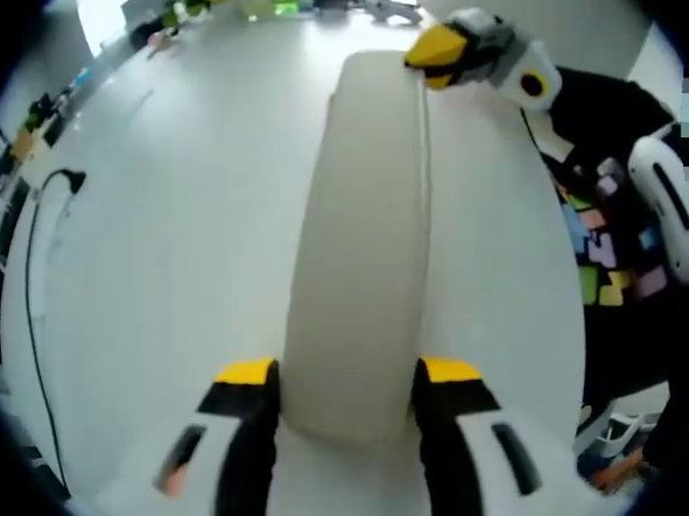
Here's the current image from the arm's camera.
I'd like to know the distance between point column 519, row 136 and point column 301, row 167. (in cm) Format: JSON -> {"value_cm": 25.0}
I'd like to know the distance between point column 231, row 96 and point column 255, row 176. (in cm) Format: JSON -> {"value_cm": 14.6}
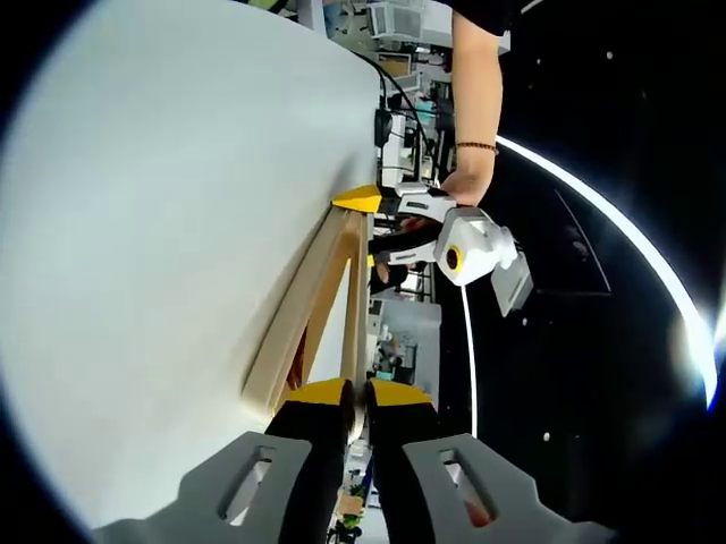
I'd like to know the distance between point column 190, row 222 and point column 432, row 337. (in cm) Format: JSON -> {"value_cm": 602.9}
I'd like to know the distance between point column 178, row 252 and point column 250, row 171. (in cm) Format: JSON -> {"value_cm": 5.9}
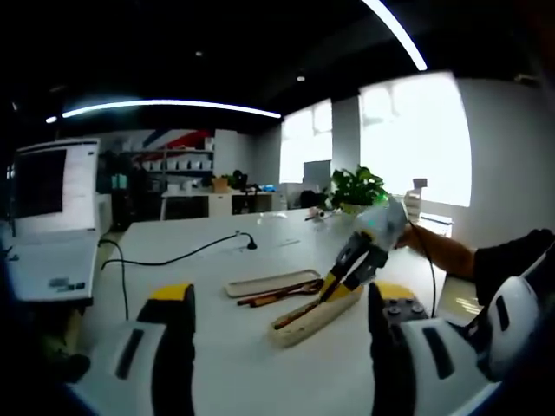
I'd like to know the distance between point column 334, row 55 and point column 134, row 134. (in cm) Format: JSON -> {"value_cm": 509.4}
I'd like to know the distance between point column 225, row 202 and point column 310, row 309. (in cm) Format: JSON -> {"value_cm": 278.0}
